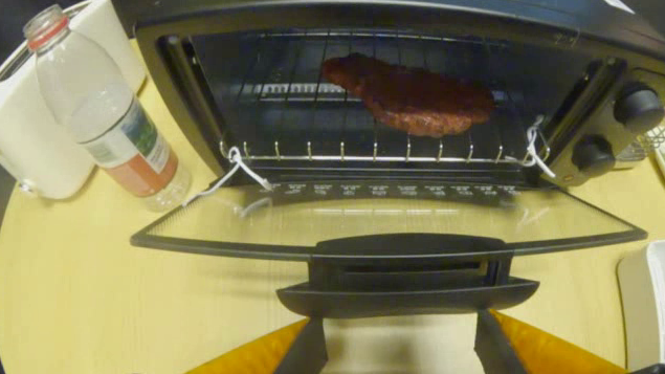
door handle in view: Yes.
measured depth of the point at <189, 271> (mm): 259
